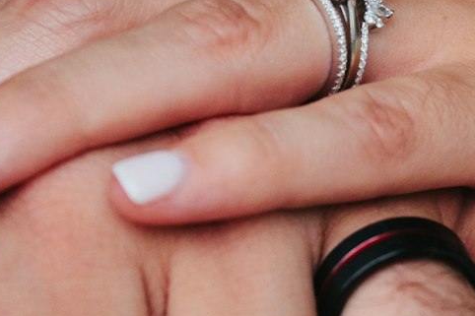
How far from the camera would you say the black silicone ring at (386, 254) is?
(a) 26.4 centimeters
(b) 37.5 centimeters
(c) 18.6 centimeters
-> (c)
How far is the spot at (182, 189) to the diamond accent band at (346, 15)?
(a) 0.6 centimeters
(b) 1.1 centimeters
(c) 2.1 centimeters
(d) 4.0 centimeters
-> (d)
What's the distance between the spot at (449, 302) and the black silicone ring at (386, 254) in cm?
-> 0.9 centimeters
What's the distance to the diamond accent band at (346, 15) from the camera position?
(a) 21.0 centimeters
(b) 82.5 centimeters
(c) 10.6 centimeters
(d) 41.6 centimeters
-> (a)
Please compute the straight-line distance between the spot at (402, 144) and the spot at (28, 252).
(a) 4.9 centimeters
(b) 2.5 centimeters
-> (a)
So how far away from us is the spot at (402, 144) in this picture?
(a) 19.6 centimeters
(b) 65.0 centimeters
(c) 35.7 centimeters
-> (a)
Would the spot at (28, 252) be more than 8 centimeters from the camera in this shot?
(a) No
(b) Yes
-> (b)
